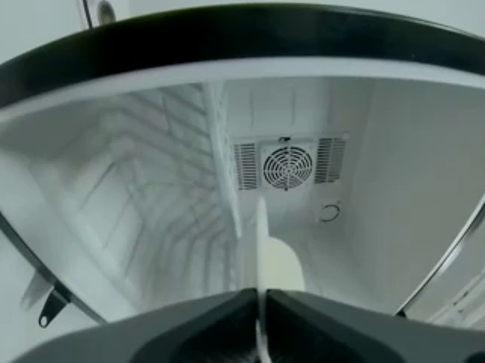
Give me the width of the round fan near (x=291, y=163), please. Roughly 3.2 in
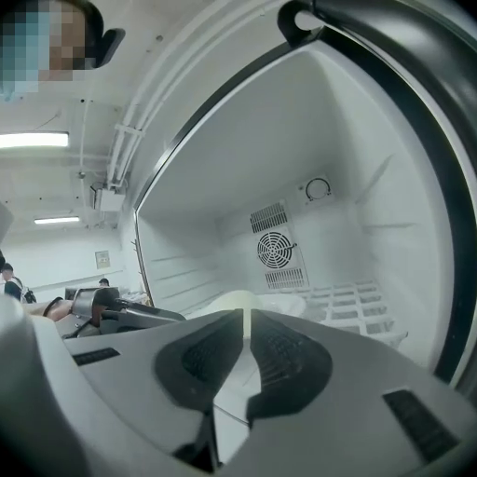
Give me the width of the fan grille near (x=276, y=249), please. Roughly 3.2 in
